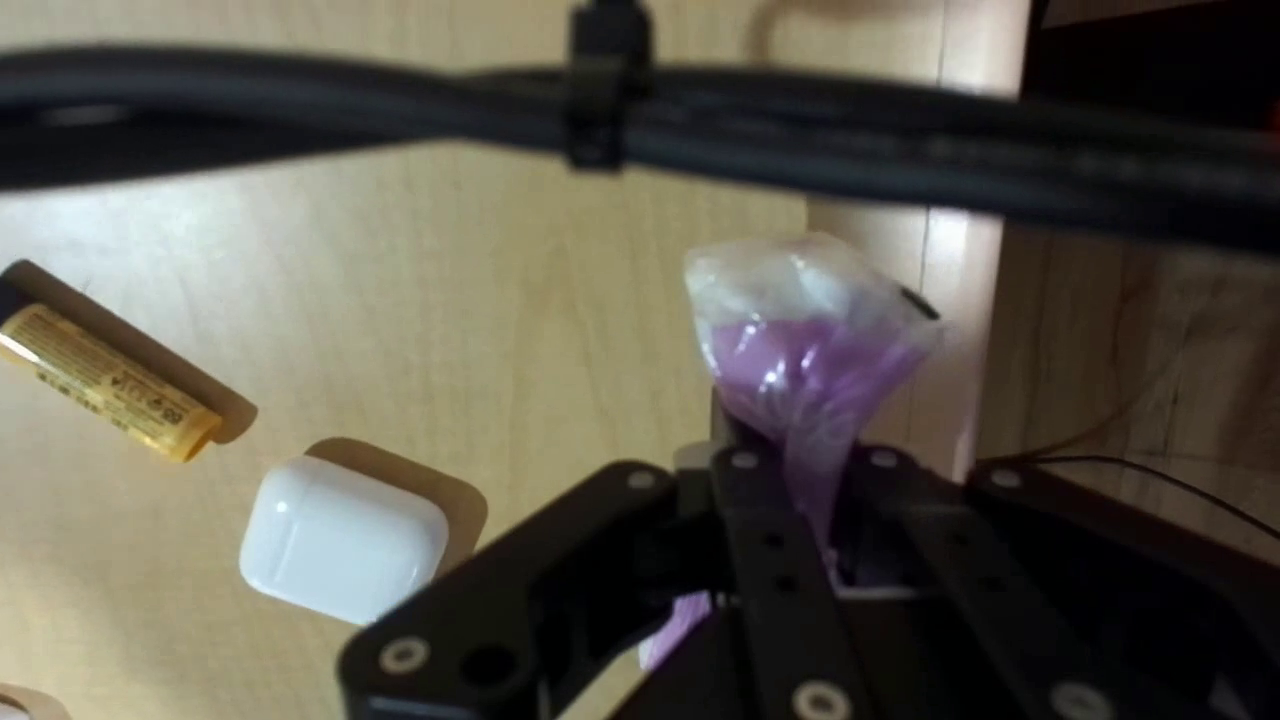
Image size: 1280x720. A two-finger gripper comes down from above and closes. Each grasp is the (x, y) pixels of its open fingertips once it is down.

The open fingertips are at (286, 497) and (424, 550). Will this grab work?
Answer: No

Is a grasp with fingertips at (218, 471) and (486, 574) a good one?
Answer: Yes

